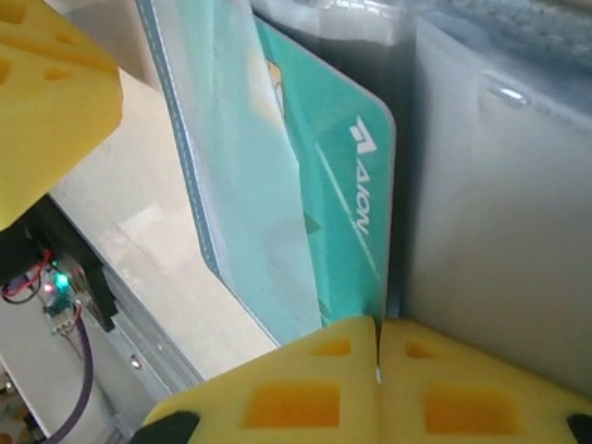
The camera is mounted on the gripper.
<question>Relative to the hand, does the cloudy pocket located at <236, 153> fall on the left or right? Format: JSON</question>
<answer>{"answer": "left"}</answer>
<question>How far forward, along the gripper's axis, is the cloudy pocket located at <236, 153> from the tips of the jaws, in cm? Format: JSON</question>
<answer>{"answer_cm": 2.7}</answer>
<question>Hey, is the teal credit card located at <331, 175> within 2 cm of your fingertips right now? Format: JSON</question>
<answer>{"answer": false}</answer>
